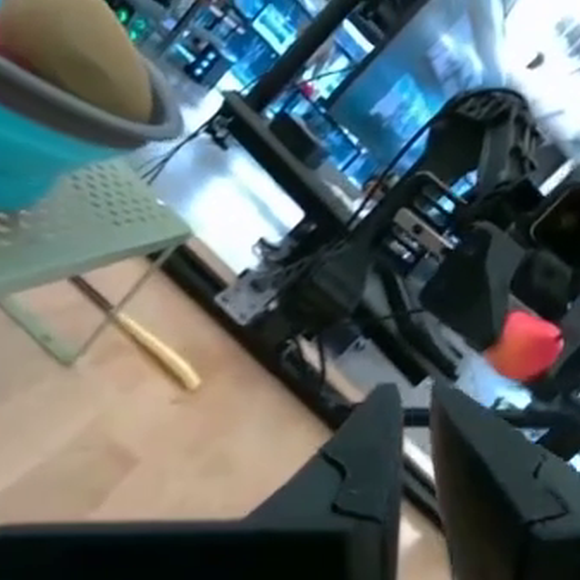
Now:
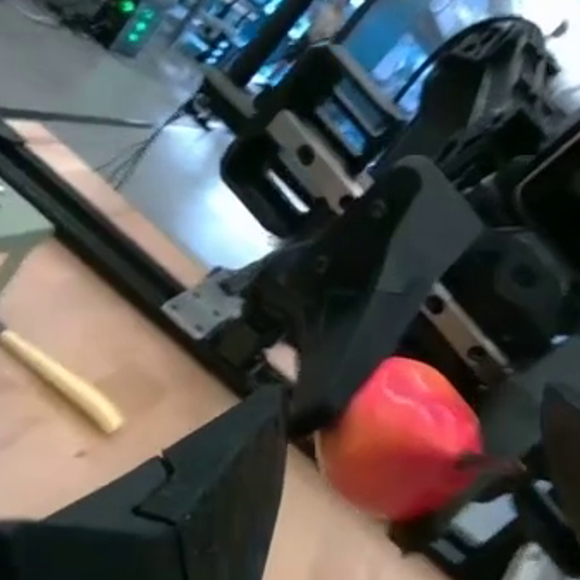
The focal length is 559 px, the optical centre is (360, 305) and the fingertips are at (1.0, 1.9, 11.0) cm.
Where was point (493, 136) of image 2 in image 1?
[505, 195]
